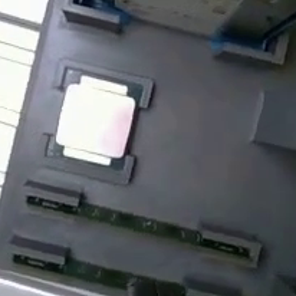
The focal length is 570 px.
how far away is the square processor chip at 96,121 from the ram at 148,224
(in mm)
70
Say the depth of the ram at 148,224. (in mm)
346
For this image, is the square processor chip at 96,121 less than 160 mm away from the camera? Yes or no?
no
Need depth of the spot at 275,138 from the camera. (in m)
0.309
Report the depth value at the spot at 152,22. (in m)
0.334
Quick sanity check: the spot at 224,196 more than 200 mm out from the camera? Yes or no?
yes
